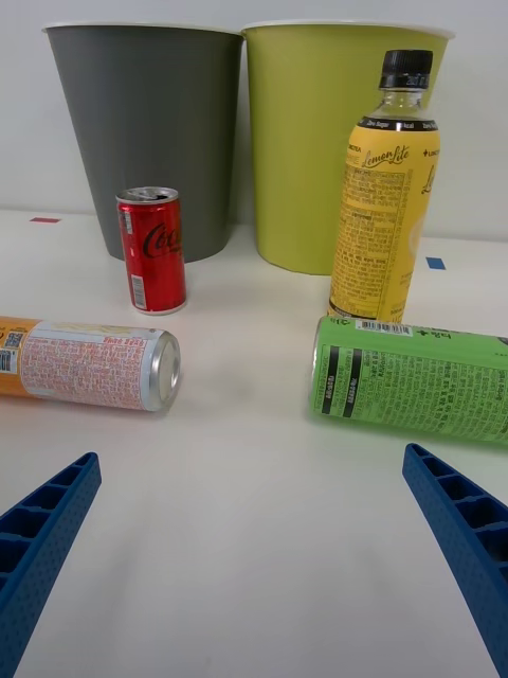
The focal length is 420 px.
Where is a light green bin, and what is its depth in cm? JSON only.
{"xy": [311, 137], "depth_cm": 38.3}
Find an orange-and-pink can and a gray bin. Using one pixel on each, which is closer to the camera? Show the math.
Orange-and-pink can: pixel (92, 366), depth ~ 24.9 cm
Gray bin: pixel (146, 137), depth ~ 40.3 cm
Compare the depths: 24.9 < 40.3
Closer to the camera: orange-and-pink can
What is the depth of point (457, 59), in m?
0.478
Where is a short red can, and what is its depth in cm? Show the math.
Position in the image: (152, 251)
Edge pixels: (146, 188), (158, 312)
Span in the image = sqrt((158 - 146)**2 + (312 - 188)**2) = 125 px
Physical span ~ 11.0 cm
Depth = focal length * physical span / span in the image = 420 * 11.0 / 125 = 37.0 cm
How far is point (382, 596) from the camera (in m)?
0.180
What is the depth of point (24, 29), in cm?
52.1
